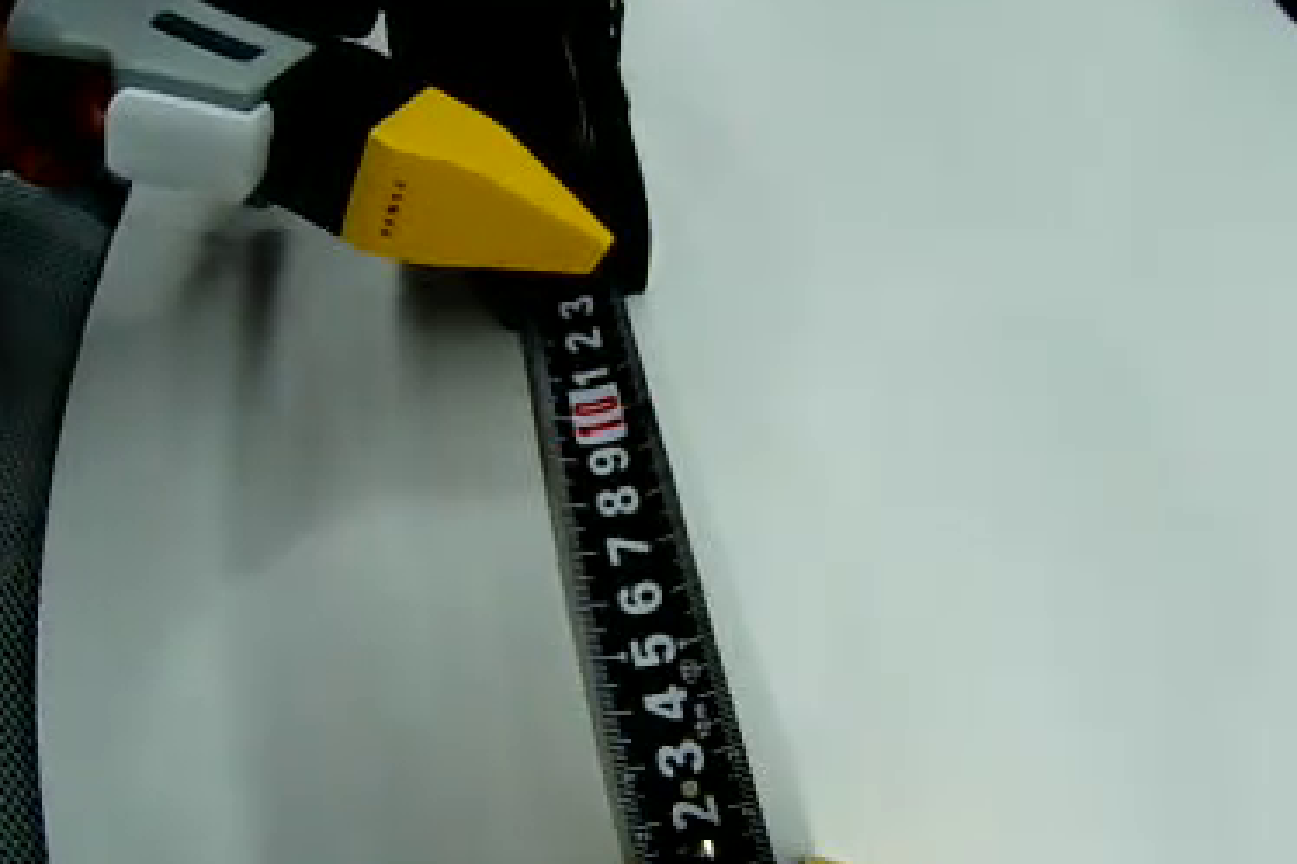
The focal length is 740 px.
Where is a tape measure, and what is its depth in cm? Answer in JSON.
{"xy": [681, 778], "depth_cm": 10.9}
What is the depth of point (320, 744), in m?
0.137
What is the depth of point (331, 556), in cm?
15.2
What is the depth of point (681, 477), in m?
0.153
